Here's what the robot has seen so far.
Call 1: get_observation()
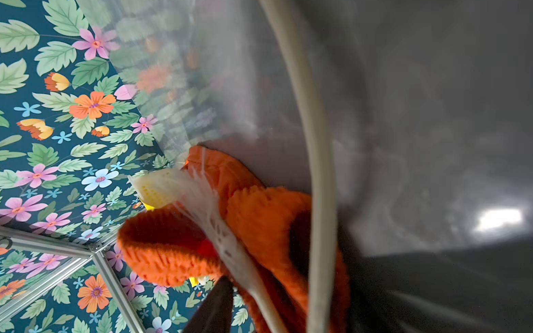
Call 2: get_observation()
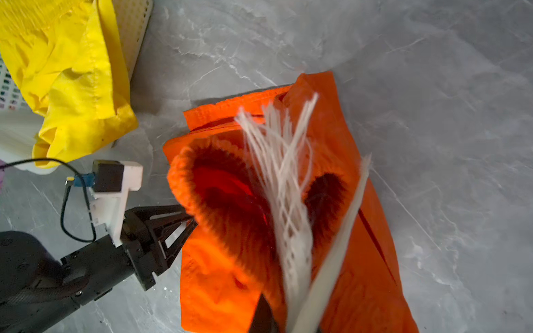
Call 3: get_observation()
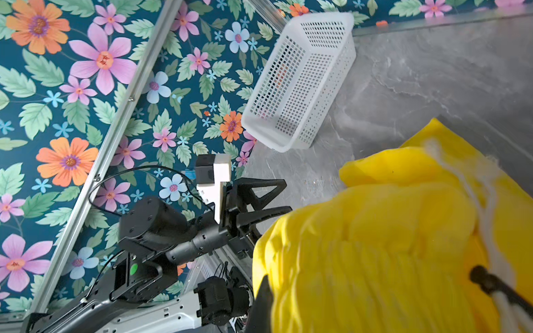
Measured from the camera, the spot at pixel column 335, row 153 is 565 mm away.
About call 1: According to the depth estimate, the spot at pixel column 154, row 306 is 931 mm from the camera.
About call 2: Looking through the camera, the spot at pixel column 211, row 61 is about 387 mm away.
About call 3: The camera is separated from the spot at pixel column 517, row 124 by 327 mm.
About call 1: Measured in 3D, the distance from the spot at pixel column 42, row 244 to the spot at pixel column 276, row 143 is 918 mm.
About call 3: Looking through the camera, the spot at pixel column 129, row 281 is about 366 mm away.
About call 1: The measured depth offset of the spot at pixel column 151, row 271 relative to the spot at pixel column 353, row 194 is 43 mm.
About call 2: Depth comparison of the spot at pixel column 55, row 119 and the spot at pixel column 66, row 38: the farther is the spot at pixel column 66, row 38.
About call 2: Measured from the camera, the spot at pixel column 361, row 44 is 311 mm away.
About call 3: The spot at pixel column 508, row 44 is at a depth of 357 mm.
